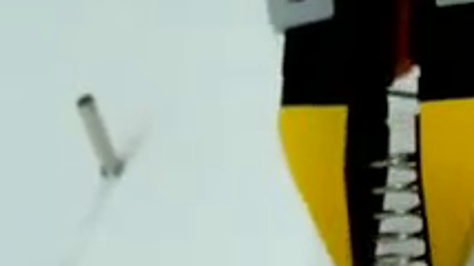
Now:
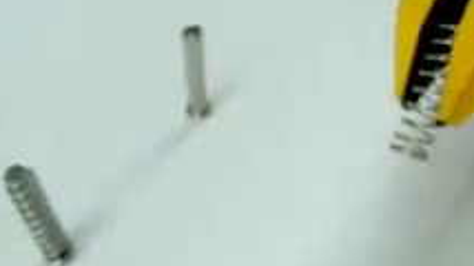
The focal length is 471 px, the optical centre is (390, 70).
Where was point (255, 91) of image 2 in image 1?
[161, 139]
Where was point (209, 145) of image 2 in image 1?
[131, 201]
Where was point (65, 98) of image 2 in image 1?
out of view
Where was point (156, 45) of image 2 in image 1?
[61, 113]
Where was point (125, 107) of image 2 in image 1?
[47, 183]
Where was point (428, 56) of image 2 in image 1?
moved
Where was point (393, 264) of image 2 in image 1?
out of view
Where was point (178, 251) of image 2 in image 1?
out of view
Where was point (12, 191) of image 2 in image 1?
out of view
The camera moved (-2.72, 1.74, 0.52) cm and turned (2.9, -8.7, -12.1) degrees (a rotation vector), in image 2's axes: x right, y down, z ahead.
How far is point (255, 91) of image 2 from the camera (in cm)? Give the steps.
Same point in image 1: (161, 139)
Lens distortion: too large to triangulate
Depth ≈ 28.9 cm
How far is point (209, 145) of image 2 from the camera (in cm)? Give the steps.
Same point in image 1: (131, 201)
Lens distortion: too large to triangulate
Depth ≈ 24.6 cm
